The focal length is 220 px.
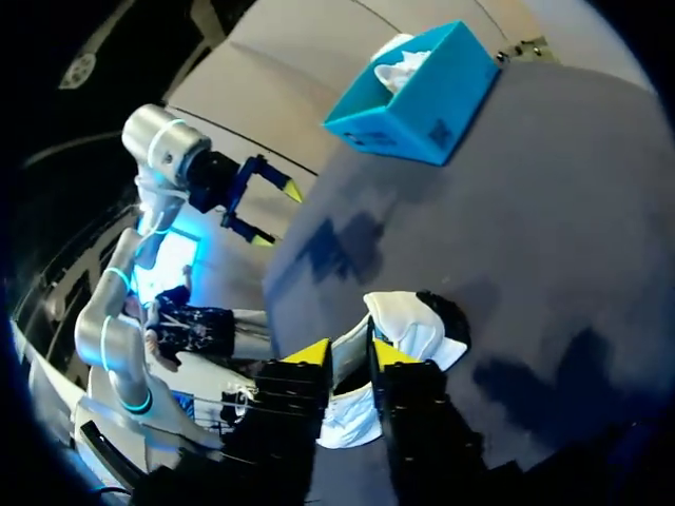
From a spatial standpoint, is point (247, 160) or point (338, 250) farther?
point (338, 250)

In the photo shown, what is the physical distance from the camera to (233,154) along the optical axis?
4.189 ft

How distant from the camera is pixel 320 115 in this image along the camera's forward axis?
4.673ft

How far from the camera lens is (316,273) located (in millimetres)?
550

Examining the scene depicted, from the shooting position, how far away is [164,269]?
1504 millimetres

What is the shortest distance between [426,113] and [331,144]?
57.20 inches

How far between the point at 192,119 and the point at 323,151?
40.35 inches

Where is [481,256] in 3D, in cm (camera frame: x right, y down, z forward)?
(15.5, -0.3, 23.4)

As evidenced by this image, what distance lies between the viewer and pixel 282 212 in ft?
5.832

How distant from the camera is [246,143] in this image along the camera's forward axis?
1.249m

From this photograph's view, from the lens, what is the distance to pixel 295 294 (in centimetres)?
61.1

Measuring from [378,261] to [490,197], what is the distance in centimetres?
21.4

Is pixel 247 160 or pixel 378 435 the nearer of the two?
pixel 378 435

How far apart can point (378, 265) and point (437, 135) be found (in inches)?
9.48

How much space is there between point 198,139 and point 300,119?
141.1 centimetres

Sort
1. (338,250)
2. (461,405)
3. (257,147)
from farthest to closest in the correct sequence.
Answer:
(257,147)
(338,250)
(461,405)

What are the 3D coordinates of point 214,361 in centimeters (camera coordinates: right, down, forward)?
(-195.1, 144.6, 247.2)

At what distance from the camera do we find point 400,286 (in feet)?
1.059

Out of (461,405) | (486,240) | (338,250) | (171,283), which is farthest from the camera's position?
(171,283)

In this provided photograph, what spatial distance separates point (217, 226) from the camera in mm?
1717

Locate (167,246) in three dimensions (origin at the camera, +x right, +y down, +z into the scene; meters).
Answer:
(-1.643, -0.117, 1.466)

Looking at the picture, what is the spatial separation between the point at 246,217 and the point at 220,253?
0.423 metres

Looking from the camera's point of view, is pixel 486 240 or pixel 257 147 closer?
pixel 486 240
